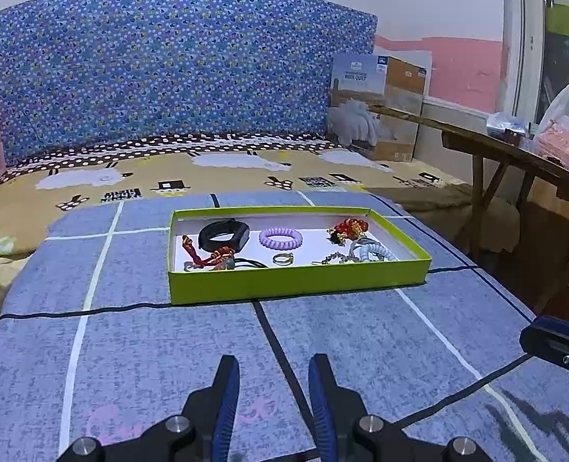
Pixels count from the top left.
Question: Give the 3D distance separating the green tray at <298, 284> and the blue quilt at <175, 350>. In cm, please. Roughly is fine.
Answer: Roughly 13 cm in a straight line.

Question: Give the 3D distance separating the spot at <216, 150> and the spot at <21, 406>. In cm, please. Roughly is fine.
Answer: Roughly 123 cm in a straight line.

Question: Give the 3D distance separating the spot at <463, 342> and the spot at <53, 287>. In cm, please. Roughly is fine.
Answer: Roughly 41 cm in a straight line.

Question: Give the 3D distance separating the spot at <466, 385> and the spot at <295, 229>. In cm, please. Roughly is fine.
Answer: Roughly 29 cm in a straight line.

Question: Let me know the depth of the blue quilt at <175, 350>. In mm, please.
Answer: 212 mm, roughly.

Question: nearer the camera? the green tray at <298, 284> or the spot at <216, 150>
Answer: The green tray at <298, 284>.

